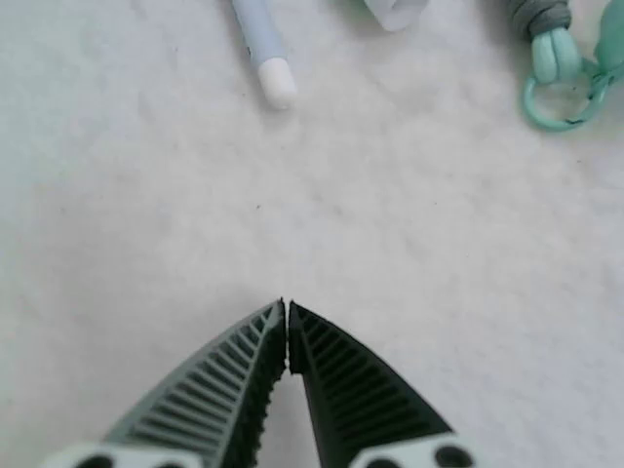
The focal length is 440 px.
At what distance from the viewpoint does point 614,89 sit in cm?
16.5

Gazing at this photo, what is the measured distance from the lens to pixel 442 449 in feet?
0.256

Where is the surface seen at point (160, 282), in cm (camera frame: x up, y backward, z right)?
(-2.1, -18.2, -6.3)

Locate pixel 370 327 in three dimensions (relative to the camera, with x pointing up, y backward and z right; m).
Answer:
(-0.037, -0.169, 0.022)

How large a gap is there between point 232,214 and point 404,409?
4.46 inches

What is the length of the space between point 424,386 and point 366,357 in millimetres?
68

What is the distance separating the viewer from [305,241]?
178 mm

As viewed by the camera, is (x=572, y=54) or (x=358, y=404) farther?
(x=572, y=54)

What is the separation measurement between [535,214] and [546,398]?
6.6 cm

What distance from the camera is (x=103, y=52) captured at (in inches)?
7.99

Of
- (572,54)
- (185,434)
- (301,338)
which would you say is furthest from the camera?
(572,54)

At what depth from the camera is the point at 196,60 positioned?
0.635 feet

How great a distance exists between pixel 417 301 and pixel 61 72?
7.43 inches

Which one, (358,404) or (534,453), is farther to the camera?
(534,453)

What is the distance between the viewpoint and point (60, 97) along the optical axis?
0.662 feet

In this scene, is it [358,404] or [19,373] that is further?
[19,373]

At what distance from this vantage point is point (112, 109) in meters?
0.198

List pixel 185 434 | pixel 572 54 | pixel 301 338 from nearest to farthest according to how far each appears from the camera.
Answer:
1. pixel 185 434
2. pixel 301 338
3. pixel 572 54

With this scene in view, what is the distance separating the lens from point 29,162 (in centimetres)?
20.1

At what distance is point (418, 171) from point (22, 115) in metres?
0.181

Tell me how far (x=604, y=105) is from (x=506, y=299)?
0.266ft

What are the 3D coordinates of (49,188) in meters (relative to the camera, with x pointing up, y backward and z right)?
(0.018, -0.196, -0.117)

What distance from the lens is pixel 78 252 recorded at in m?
0.190
